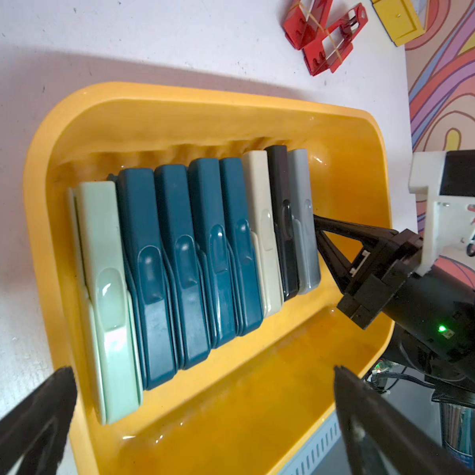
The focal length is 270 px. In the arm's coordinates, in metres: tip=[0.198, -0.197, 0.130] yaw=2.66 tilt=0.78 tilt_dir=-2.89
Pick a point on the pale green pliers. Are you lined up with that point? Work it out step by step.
Pale green pliers: at (107, 287)
Going straight down, the gripper lands at: (120, 326)
Error right in the image ≈ -0.008 m
Error up in the image ≈ 0.023 m
Image right, in the arm's axes = (cos(yaw), sin(yaw)) = (cos(2.66), sin(2.66)) = (-0.886, 0.463)
Image up, in the arm's axes = (-sin(yaw), cos(yaw)) = (-0.463, -0.886)
Move = error right × image right + error up × image up = -0.008 × (-0.886, 0.463) + 0.023 × (-0.463, -0.886) = (-0.004, -0.024) m
New position = tip + move = (0.198, -0.197) + (-0.004, -0.024) = (0.194, -0.221) m
Distance to move = √((-0.004)² + (-0.024)²) = 0.024 m
Lined up (within 0.02 m)? 0.024 ≥ 0.02, so no
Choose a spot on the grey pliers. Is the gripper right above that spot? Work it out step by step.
Grey pliers: at (303, 221)
Going straight down, the gripper lands at: (120, 326)
Error right in the image ≈ 0.183 m
Error up in the image ≈ 0.065 m
Image right, in the arm's axes = (cos(yaw), sin(yaw)) = (cos(2.66), sin(2.66)) = (-0.886, 0.463)
Image up, in the arm's axes = (-sin(yaw), cos(yaw)) = (-0.463, -0.886)
Move = error right × image right + error up × image up = 0.183 × (-0.886, 0.463) + 0.065 × (-0.463, -0.886) = (-0.192, 0.027) m
New position = tip + move = (0.198, -0.197) + (-0.192, 0.027) = (0.006, -0.170) m
Distance to move = √((-0.192)² + 0.027²) = 0.194 m
Lined up (within 0.02 m)? 0.194 ≥ 0.02, so no
